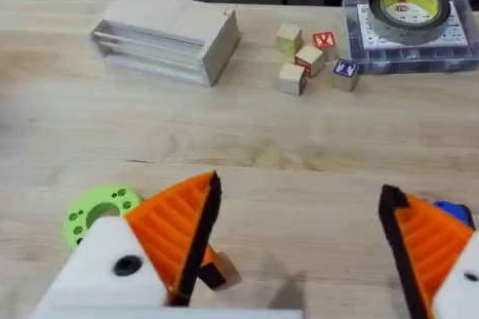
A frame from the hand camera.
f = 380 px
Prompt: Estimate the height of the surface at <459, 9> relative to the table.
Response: Approximately 1.3 inches

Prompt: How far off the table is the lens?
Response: Approximately 16.3 inches

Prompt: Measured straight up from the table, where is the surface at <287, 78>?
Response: Approximately 1.2 inches

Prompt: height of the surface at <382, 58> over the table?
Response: Approximately 1.3 inches

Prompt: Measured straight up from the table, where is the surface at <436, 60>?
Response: Approximately 1.1 inches

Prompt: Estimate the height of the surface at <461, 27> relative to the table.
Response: Approximately 1.4 inches

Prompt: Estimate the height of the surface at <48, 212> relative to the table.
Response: Approximately 0.0 inches

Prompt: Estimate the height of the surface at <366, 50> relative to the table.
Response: Approximately 1.3 inches

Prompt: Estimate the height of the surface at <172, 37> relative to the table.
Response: Approximately 1.9 inches

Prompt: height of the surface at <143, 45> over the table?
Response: Approximately 1.2 inches

